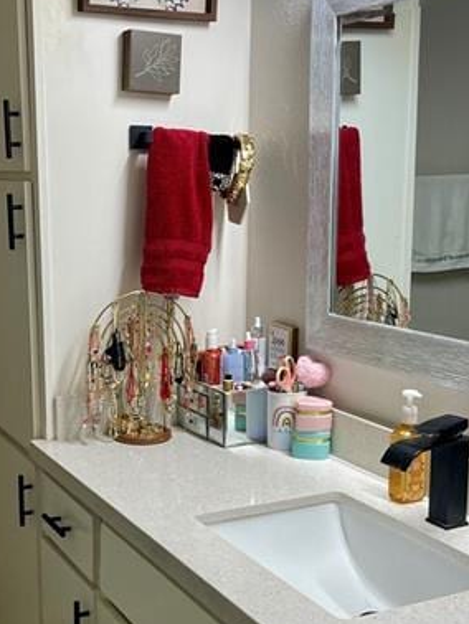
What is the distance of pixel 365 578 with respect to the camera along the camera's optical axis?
163 cm

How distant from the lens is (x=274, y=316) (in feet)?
7.20

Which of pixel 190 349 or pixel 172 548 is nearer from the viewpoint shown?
pixel 172 548

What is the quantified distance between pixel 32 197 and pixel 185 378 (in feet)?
1.74

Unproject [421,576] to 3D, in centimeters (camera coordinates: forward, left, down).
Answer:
(154, -30, 43)

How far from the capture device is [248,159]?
2.16 m

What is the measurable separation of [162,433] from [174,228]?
1.48 feet

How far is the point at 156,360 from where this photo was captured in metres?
2.16

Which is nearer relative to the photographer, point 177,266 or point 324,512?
point 324,512

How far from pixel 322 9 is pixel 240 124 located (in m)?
0.37

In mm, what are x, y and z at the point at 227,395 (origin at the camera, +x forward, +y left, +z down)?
(2012, 17, 178)

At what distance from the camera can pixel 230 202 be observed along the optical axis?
2.21 m

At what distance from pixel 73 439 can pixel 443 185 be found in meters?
0.97

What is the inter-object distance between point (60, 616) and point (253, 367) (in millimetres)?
695

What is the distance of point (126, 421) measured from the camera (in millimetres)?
2092

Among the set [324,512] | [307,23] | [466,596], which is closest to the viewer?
[466,596]

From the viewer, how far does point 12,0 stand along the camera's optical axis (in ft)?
6.55

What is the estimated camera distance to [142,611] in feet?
5.22

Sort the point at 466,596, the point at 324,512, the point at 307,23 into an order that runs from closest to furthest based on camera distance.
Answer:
the point at 466,596 → the point at 324,512 → the point at 307,23

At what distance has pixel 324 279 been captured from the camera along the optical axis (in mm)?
2021

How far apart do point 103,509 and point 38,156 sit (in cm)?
77

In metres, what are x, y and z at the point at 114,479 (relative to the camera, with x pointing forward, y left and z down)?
(1.79, 0.23, 0.32)

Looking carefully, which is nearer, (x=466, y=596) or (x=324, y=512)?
(x=466, y=596)
